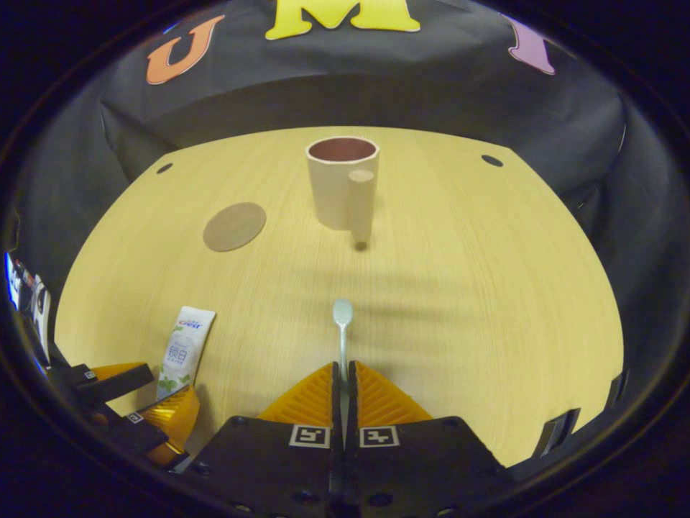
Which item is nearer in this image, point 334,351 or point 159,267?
point 334,351

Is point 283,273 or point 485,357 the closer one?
point 485,357

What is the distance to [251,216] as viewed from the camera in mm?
282

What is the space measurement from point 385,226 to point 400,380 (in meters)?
0.186

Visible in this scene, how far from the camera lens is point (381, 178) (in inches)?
12.83

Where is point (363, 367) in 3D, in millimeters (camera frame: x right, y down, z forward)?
(11, 77, 130)

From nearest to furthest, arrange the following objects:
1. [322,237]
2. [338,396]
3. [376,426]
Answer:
[376,426]
[338,396]
[322,237]

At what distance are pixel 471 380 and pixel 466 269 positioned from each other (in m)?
0.132

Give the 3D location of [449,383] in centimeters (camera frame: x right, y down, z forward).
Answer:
(8.9, 12.0, 15.4)

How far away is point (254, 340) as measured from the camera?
18.4cm

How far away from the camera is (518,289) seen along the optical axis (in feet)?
0.671

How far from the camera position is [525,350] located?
6.34 inches

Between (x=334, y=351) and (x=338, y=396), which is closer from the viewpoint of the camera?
(x=338, y=396)

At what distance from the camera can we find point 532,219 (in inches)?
10.78

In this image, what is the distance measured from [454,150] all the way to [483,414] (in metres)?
0.517

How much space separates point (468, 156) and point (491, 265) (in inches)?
12.42

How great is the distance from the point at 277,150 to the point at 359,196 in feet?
1.078

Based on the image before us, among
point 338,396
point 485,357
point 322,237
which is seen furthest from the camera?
point 322,237

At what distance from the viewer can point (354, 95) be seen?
39.8cm

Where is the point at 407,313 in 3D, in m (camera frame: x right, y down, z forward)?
(0.056, 0.056, 0.198)

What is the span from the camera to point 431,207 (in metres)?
0.285

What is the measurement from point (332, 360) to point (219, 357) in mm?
106

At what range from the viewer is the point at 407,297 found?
0.681ft
